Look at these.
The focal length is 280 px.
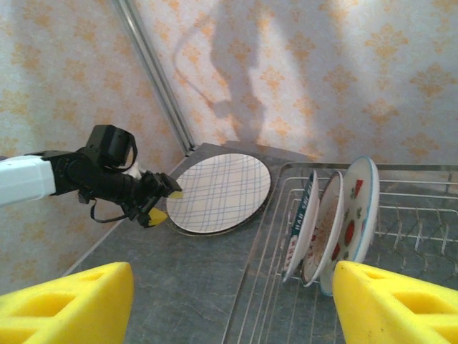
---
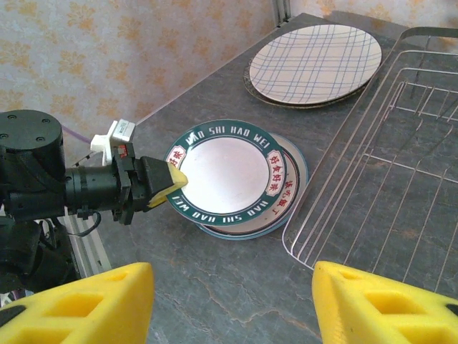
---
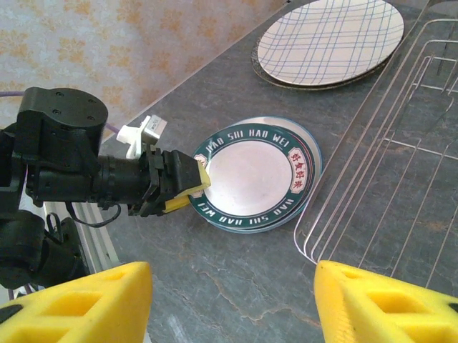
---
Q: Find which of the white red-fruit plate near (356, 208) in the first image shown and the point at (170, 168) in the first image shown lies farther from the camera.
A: the point at (170, 168) in the first image shown
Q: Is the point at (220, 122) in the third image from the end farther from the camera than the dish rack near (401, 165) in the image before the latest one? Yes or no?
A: yes
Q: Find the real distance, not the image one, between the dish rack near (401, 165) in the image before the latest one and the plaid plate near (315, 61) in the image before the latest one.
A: 0.278 m
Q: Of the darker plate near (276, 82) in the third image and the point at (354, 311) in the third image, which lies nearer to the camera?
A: the point at (354, 311) in the third image
